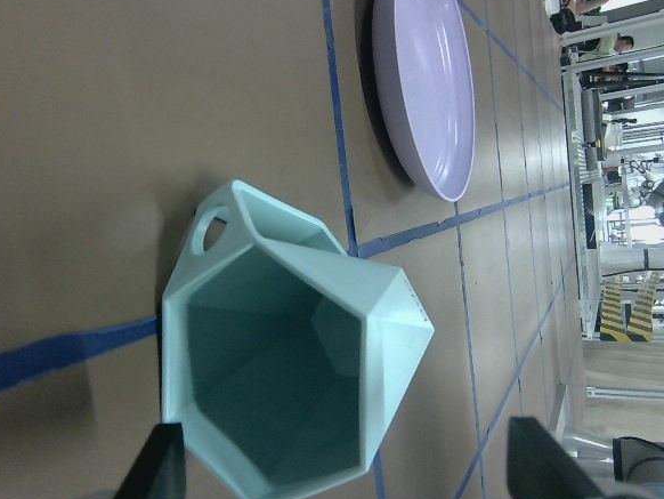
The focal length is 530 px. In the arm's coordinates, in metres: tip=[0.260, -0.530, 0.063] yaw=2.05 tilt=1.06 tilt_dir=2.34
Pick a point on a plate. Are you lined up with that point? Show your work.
Plate: at (419, 38)
Spot straight below the gripper: (343, 430)
Gap right in the image ~ 0.257 m
Gap up in the image ~ 0.260 m
Image right, in the arm's axes = (cos(yaw), sin(yaw)) = (cos(2.05), sin(2.05)) = (-0.461, 0.887)
Image up, in the arm's axes = (-sin(yaw), cos(yaw)) = (-0.887, -0.461)
Move = gap right * image right + gap up * image up = 0.257 * (-0.461, 0.887) + 0.260 * (-0.887, -0.461) = (-0.349, 0.108) m
Target = tip + move = (0.260, -0.530) + (-0.349, 0.108) = (-0.089, -0.422) m
Distance to move = sqrt((-0.349)**2 + 0.108**2) = 0.365 m
Lined up (within 0.02 m)? 0.365 >= 0.02, so no
